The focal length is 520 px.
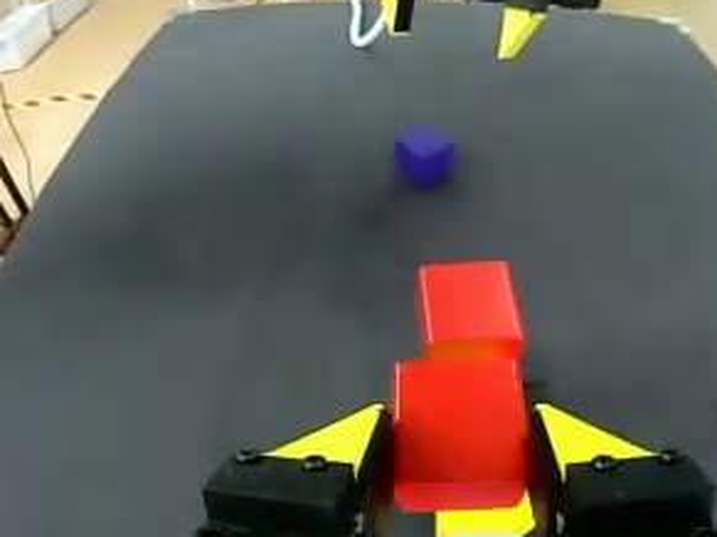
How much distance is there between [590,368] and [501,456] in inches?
7.32

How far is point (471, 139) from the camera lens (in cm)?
39.7

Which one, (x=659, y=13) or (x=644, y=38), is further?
(x=659, y=13)

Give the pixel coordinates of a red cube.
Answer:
[459, 422]

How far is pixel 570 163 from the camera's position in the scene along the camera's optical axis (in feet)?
1.214

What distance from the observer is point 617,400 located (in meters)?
0.248

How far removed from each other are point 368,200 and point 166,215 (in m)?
0.150

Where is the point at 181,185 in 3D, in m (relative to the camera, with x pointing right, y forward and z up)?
(-0.140, 0.387, 0.060)

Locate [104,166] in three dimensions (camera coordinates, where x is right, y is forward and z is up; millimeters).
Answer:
(-226, 411, 81)

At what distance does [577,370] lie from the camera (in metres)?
0.263

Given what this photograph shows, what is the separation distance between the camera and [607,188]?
1.148ft

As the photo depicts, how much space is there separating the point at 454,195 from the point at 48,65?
113.13 inches

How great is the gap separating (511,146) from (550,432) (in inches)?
13.02

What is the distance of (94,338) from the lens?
0.994ft

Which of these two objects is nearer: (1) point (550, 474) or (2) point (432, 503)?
(1) point (550, 474)

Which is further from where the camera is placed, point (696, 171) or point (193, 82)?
point (193, 82)

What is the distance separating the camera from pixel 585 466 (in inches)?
3.09

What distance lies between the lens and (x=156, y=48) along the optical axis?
1.794ft
